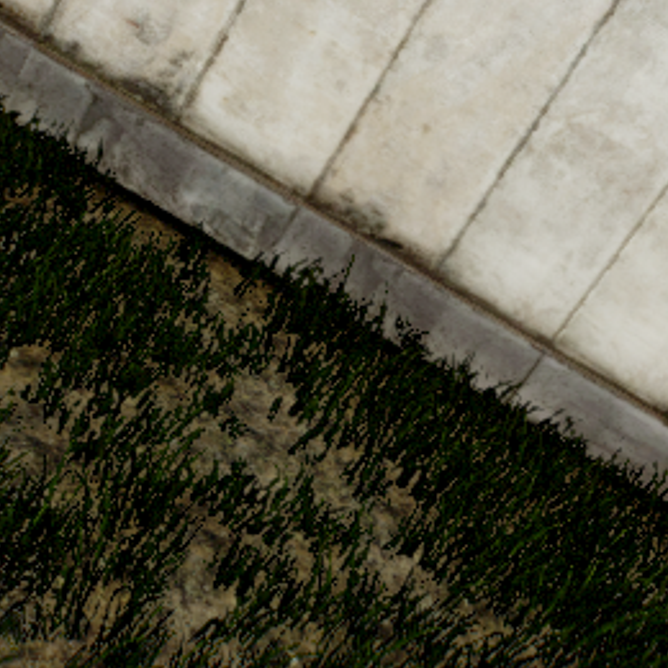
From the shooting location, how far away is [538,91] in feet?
20.1

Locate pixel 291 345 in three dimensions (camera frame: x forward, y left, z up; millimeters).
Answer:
(6549, 303, -41)

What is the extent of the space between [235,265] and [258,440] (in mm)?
2133

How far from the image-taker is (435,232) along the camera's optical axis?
672 cm

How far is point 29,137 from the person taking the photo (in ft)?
20.1

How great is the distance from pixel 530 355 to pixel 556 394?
0.43 m

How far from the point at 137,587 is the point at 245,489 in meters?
1.11

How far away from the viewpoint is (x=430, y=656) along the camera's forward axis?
4546mm

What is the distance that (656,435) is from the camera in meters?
7.22

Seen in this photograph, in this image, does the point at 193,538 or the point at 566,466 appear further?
the point at 566,466

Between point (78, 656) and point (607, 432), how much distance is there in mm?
5135

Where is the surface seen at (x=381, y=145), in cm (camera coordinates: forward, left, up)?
(646, -40, 155)

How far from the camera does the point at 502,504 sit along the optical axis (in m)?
5.60

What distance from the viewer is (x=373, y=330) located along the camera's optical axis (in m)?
7.12

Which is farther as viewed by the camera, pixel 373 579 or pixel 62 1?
pixel 62 1

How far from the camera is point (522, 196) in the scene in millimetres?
6498

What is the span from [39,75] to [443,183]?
3336 mm

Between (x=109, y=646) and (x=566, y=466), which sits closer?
(x=109, y=646)

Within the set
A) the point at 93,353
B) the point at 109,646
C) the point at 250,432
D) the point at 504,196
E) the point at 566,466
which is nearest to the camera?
the point at 109,646

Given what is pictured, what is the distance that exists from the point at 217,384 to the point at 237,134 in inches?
85.0

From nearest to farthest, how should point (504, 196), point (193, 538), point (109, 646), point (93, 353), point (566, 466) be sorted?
1. point (109, 646)
2. point (193, 538)
3. point (93, 353)
4. point (566, 466)
5. point (504, 196)

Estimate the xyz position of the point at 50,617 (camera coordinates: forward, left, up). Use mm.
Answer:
(3684, 1136, -1117)

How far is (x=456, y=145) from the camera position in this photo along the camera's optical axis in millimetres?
6389
